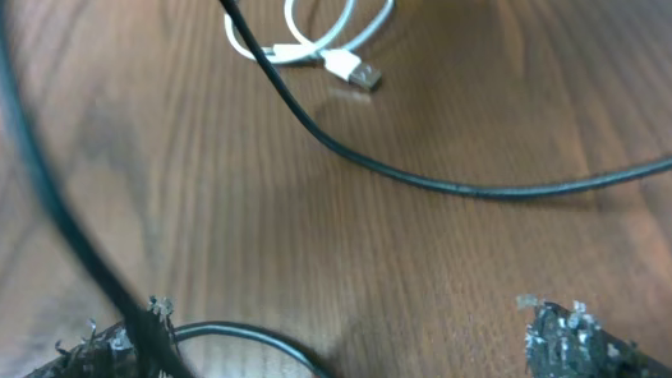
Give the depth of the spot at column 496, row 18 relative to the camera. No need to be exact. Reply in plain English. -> About 0.23 metres.
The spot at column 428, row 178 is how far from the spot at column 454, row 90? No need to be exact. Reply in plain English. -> Straight line: 0.05 metres.
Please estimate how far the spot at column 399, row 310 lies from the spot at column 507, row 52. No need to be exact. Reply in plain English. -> About 0.15 metres.
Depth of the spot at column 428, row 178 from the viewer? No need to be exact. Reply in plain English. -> About 0.18 metres.
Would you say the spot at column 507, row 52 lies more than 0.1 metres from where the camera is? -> yes
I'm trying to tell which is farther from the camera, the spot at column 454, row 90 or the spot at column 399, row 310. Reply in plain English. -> the spot at column 454, row 90
